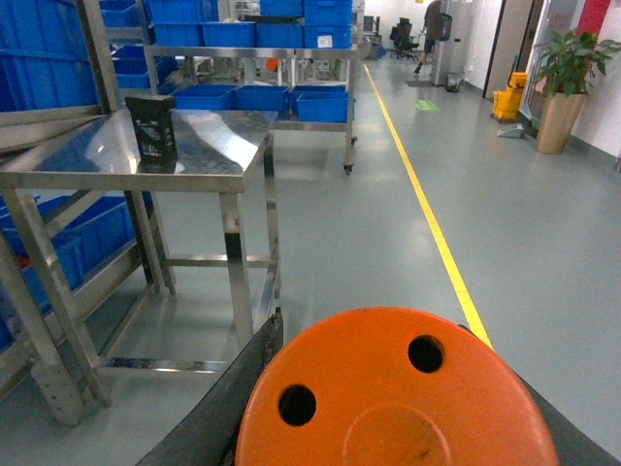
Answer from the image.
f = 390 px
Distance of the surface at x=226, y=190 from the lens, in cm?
About 81.2 cm
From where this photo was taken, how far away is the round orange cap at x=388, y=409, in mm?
About 68 mm
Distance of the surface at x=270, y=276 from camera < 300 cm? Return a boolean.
True
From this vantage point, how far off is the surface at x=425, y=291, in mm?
About 1781 mm
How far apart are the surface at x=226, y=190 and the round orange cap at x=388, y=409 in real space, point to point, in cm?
About 78.3 cm
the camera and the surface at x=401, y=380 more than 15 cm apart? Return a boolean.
False
